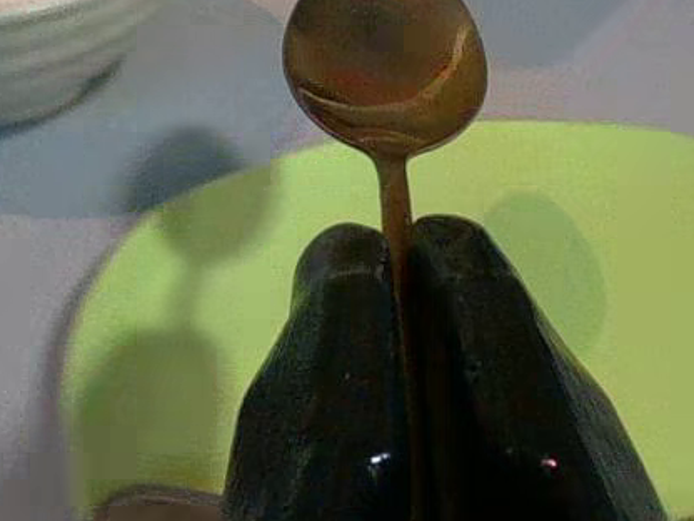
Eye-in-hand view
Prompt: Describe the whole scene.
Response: Two dark gripper fingers hold a brownish metal spoon upright by its handle. Below them is a flat lime green surface with a rounded edge, with shadows falling across it. Part of a pale, ridged object shows in the top left corner on a greyish surface.

Prompt: ok so the surface at (621, 29) and the surface at (354, 242), which one is further away from the camera in this shot
Response: the surface at (621, 29)

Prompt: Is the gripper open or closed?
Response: The gripper is closed around the handle of a spoon.

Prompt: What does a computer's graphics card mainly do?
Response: It mainly processes and produces the images shown on the screen.

Prompt: What depth does the camera see the bronze spoon located at (384, 44) at?
Response: 12.5 centimeters

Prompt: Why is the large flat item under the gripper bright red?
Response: It isn't red; the flat item under the gripper is lime green.

